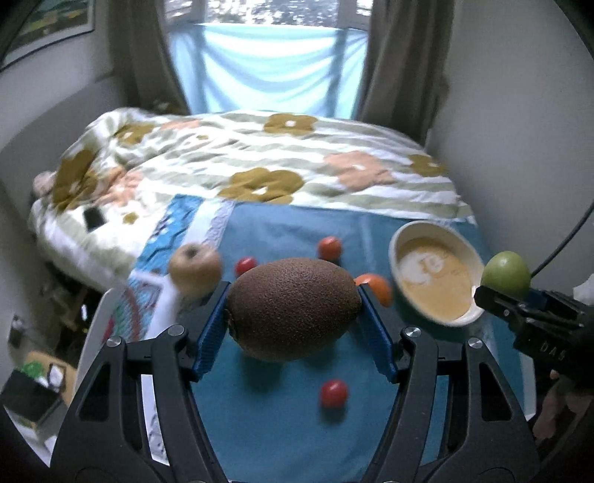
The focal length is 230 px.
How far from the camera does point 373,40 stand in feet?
3.15

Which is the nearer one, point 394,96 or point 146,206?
point 146,206

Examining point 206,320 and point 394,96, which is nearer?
point 206,320

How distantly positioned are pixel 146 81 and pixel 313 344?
5.996 feet

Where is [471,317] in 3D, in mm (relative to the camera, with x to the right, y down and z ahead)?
(259, 133, 241)

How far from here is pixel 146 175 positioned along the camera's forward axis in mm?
777

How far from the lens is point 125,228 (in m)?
0.57

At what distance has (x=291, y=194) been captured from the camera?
0.73 metres

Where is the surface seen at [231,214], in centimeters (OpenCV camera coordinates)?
(-11.2, -2.2, 38.8)

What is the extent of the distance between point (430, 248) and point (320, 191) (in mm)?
457

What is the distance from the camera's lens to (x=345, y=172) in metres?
0.83

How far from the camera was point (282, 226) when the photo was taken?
1.245 feet

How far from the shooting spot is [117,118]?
75.4 centimetres

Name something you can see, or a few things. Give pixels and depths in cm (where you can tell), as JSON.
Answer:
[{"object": "blue cloth", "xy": [267, 427]}, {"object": "kiwi", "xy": [293, 305], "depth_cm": 8.4}]

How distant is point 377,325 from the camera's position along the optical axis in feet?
0.26

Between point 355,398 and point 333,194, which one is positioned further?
point 333,194

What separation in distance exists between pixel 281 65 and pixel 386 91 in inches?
27.33

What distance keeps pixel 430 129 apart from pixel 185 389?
1656 millimetres
